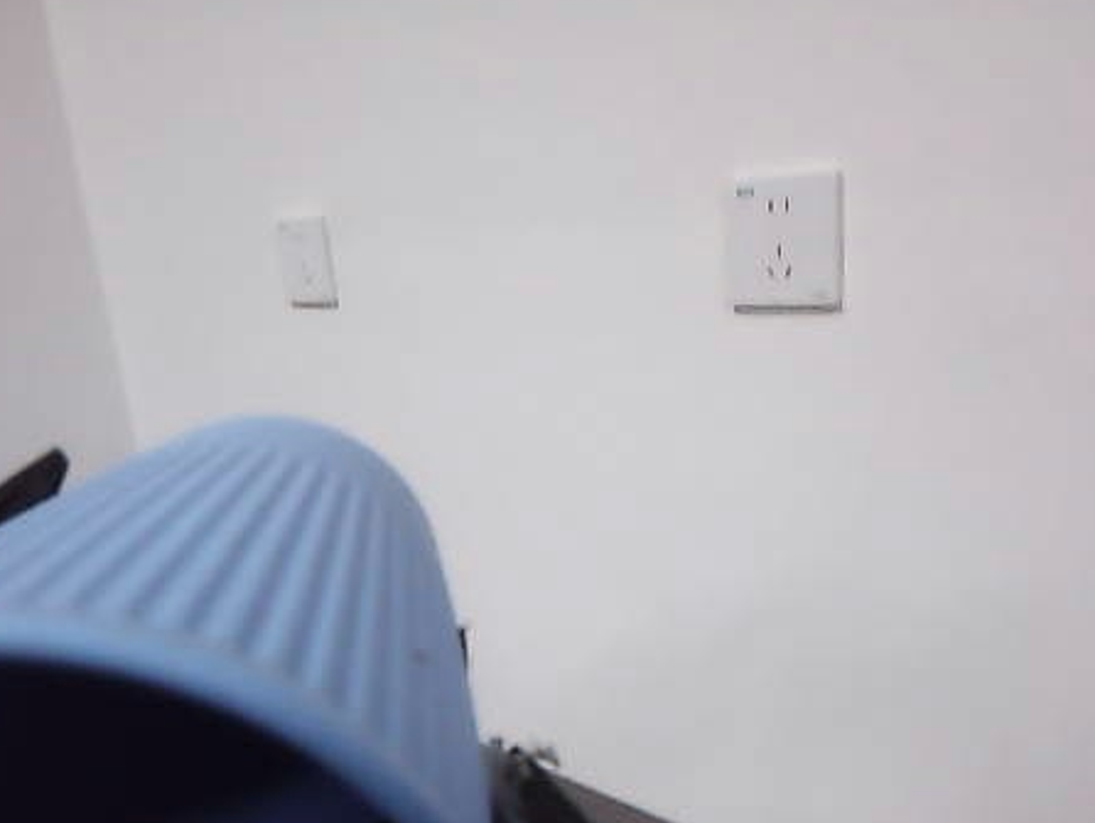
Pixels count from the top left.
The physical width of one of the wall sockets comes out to 0.082 metres.
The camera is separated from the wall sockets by 0.729 metres.
